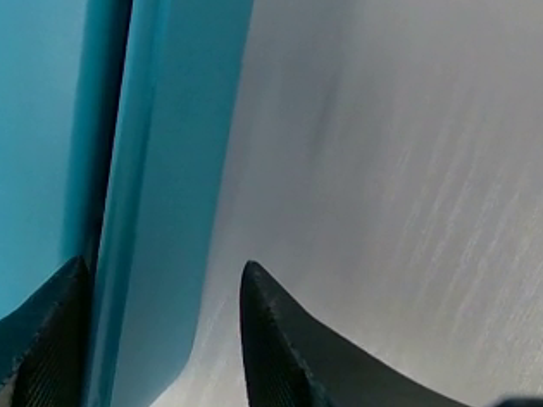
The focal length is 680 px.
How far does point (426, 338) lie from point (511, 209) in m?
0.037

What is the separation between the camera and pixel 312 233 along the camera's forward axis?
6.78 inches

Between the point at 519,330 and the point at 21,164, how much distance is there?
0.117 metres

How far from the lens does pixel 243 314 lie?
0.144 m

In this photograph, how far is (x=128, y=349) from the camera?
0.430 feet

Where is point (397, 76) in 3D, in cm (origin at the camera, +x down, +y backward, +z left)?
(-2.9, -16.1, -2.9)

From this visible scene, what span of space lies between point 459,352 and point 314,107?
0.223 ft

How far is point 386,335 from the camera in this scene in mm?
172

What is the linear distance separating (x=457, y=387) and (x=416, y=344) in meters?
0.014

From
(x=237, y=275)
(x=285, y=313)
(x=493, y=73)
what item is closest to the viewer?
(x=285, y=313)

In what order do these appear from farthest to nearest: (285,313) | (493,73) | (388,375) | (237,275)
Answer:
(237,275) > (493,73) > (285,313) > (388,375)

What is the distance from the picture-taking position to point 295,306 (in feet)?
0.394

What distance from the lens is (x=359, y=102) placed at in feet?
0.538

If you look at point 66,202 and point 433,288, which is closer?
point 66,202

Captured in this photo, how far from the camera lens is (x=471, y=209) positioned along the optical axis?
0.531 ft

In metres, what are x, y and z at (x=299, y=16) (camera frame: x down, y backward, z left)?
(-0.045, -0.164, -0.006)

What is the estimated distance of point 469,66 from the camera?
0.157 m

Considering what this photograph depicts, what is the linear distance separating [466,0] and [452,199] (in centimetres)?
4.4

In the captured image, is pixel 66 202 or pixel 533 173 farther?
pixel 533 173

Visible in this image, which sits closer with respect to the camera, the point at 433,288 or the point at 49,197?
the point at 49,197

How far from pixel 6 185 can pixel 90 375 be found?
4.1 cm

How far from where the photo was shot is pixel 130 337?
0.427 feet

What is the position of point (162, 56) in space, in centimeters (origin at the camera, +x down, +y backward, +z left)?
(-2.6, -11.7, 1.9)
